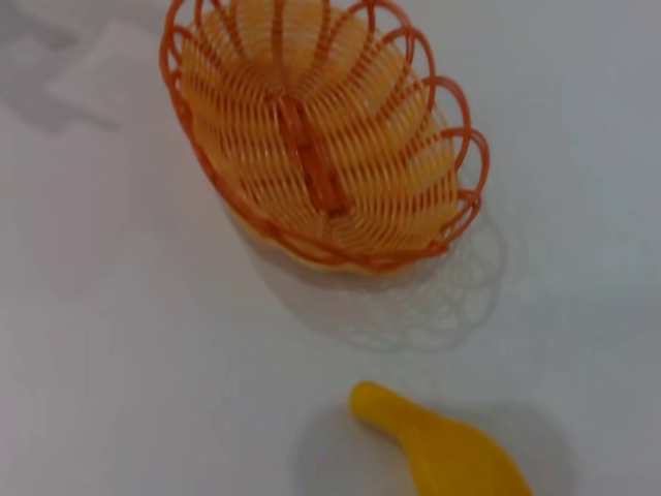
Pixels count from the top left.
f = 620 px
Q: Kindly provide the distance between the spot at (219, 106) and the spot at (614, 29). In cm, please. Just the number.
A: 26.0
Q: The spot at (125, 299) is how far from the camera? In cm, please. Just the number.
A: 24.8
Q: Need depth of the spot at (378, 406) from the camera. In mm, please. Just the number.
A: 224
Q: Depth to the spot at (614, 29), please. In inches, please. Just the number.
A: 15.6
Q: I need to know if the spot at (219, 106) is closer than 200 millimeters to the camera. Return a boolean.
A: false
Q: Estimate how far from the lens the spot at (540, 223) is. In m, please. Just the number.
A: 0.300
